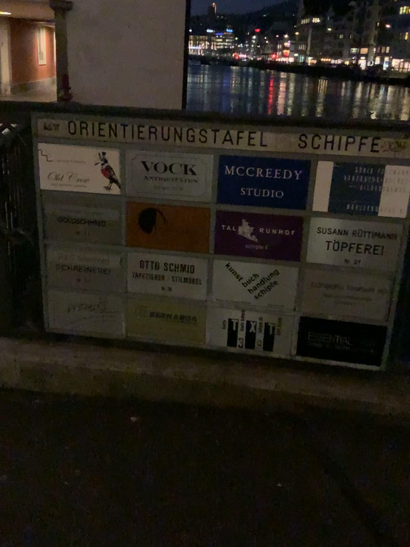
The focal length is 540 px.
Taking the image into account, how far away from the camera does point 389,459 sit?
6.28 feet

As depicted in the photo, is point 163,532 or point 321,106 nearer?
point 163,532

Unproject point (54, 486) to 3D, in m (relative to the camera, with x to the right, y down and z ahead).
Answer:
(-0.49, 0.70, 1.80)

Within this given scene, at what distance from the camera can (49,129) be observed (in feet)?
6.57

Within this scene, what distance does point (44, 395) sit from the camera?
227cm

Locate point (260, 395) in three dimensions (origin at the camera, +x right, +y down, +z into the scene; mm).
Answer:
(220, 486, 2168)

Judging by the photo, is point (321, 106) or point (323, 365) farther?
point (323, 365)

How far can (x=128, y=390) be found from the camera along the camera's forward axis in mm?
2253

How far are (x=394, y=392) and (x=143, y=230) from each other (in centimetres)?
117

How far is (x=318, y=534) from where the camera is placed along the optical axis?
1.62 metres

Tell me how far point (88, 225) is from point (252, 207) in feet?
2.17

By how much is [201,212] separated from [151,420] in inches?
32.6

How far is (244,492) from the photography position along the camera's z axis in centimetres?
177

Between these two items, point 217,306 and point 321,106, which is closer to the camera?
point 321,106

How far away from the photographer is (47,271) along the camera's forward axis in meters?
2.23

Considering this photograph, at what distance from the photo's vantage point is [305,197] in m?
1.93

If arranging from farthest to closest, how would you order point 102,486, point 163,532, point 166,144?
1. point 166,144
2. point 102,486
3. point 163,532

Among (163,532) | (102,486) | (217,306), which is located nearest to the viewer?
(163,532)

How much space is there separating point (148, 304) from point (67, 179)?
588 millimetres

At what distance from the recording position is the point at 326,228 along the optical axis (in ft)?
6.44

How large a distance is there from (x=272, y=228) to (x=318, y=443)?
31.6 inches

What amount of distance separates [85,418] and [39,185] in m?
0.93

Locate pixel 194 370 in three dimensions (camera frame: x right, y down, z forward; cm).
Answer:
(-4, 39, 222)
